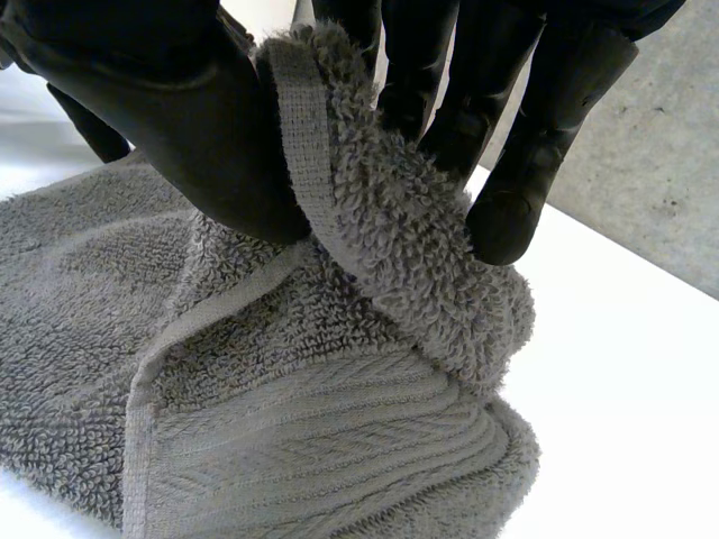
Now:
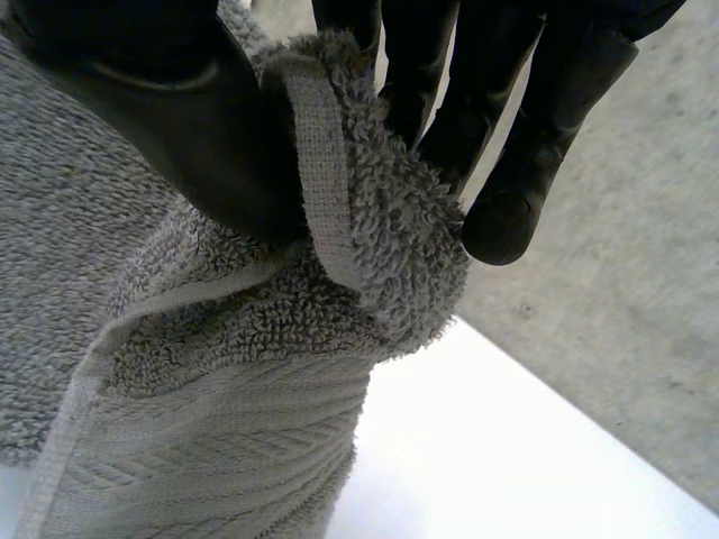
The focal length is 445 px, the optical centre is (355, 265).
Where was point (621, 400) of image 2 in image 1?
out of view
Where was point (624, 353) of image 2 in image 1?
out of view
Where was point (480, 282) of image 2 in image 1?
[609, 180]
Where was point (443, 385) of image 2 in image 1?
[580, 290]
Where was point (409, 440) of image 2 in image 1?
[552, 344]
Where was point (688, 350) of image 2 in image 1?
out of view
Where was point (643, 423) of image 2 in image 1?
out of view
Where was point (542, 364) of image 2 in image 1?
[694, 267]
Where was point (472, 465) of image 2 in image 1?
[631, 370]
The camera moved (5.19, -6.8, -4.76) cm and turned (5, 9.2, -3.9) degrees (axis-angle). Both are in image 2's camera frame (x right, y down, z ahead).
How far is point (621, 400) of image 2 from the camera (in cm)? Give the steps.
Same point in image 1: out of view, so can't triangulate
Depth by eye ≈ 59.8 cm
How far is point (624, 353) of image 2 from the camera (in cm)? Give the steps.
Same point in image 1: out of view, so can't triangulate
Depth by eye ≈ 59.2 cm
